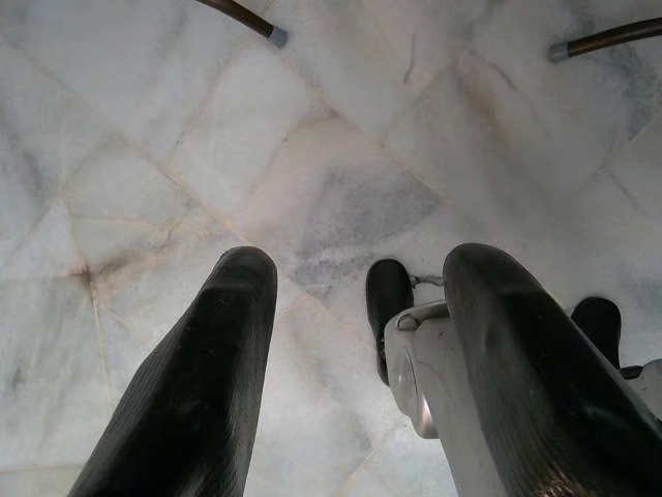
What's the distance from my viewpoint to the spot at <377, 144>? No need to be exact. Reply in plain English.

The distance from the camera to the spot at <377, 144> comes out to 0.65 m.

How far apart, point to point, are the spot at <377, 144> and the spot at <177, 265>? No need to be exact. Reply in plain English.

Between the spot at <377, 144> and the spot at <177, 265>, the distance is 0.37 m.

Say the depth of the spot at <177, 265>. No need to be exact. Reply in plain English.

The spot at <177, 265> appears at a camera distance of 0.68 m.

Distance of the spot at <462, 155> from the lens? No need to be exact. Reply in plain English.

From the lens, the spot at <462, 155> is about 0.64 m away.

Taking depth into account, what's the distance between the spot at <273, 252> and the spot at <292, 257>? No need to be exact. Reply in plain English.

The straight-line distance between the spot at <273, 252> and the spot at <292, 257> is 0.03 m.

